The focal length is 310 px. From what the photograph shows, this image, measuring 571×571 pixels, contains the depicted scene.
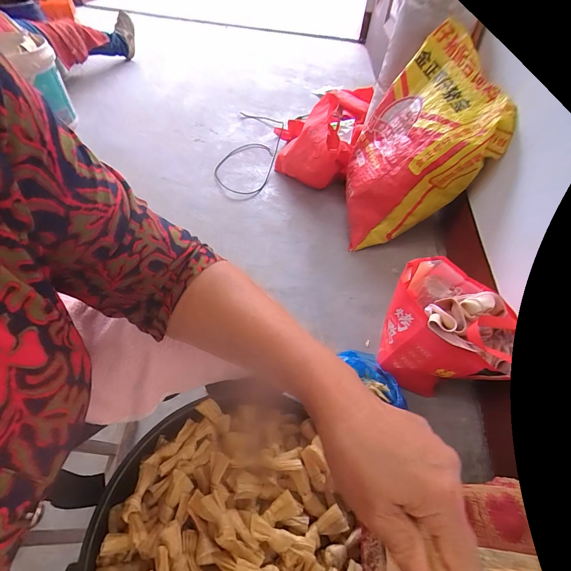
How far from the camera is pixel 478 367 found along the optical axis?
627mm

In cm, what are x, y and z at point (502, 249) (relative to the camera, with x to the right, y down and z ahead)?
(73.0, -12.1, 104.4)

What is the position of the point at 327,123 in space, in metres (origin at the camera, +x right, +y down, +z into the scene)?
(0.146, -0.558, 1.069)

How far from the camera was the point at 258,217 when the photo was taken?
1142 millimetres

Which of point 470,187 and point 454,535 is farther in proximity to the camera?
point 470,187

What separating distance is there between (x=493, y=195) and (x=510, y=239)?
17.1 centimetres

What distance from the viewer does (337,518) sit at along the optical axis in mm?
326

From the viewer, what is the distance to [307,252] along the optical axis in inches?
40.73

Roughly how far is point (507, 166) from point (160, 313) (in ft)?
3.316

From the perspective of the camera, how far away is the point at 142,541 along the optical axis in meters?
0.294

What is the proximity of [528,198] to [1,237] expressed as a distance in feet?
3.844

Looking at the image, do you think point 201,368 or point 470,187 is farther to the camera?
point 470,187

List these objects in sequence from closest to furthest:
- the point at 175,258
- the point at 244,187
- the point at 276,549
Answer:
1. the point at 175,258
2. the point at 276,549
3. the point at 244,187

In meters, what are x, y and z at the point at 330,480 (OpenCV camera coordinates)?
(0.050, 0.218, 0.349)

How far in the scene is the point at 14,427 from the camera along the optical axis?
0.167m

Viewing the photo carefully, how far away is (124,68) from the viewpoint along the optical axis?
73.60 inches

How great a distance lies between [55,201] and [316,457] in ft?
1.130

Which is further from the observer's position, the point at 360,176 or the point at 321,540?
the point at 360,176

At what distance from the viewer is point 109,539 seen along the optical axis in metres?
0.295

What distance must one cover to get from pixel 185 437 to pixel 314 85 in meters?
2.168

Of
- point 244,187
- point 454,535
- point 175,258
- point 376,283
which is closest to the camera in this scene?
point 454,535

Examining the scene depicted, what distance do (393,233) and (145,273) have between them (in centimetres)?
92.1

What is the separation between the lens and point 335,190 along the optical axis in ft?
3.985
